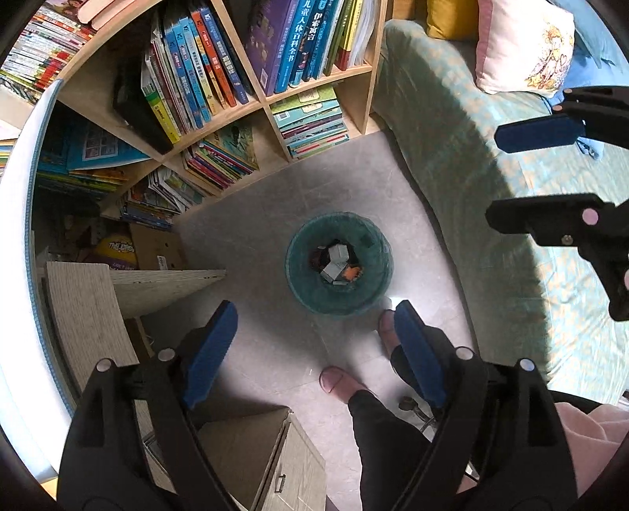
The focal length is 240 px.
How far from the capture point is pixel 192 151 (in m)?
0.58

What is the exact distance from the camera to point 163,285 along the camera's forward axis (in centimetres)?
48.8

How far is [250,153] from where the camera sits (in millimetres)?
818

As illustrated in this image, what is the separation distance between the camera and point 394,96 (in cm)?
61.1

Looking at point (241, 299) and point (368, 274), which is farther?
point (241, 299)

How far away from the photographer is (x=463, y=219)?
1.912 feet

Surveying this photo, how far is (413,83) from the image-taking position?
1.616ft

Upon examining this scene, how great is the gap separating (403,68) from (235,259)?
815mm

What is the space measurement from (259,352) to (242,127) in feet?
2.75

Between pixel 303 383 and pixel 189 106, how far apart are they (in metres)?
0.91

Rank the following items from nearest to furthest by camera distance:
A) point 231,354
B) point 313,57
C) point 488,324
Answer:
point 313,57, point 488,324, point 231,354

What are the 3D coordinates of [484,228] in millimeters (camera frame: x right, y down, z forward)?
(421, -42, 499)

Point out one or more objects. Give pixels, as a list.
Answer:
- teal mesh bin (339, 262)

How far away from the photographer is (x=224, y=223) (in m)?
0.85

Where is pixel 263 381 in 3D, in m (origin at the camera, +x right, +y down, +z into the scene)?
(-0.196, 0.507, 0.786)

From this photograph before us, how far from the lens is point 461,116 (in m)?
0.41

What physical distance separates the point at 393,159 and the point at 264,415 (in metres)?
1.09

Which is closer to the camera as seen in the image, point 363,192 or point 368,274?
point 368,274
